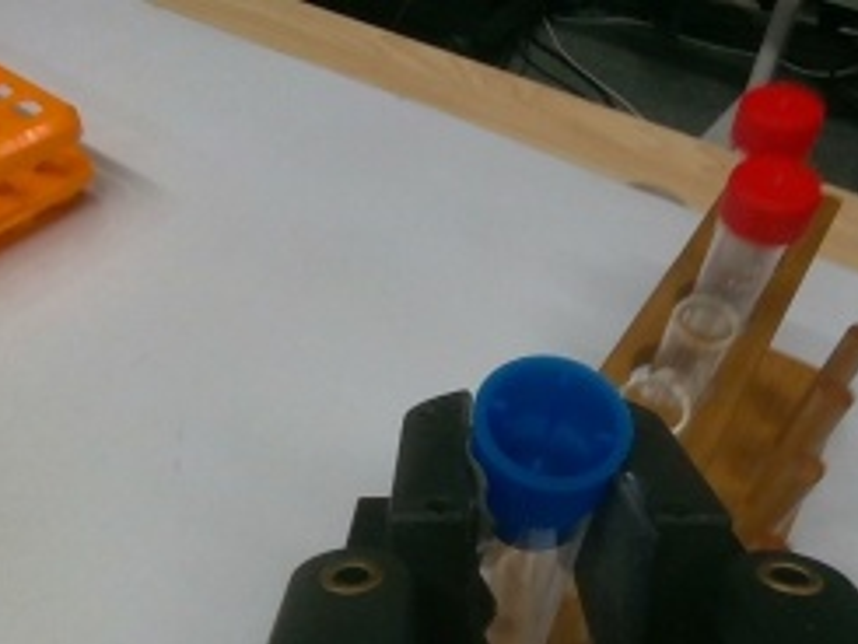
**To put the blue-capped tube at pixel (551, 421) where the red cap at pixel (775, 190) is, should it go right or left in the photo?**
right

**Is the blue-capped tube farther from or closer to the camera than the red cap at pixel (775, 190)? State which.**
closer

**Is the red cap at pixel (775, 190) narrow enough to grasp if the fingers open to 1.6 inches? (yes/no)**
yes

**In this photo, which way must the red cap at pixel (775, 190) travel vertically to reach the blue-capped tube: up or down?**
down

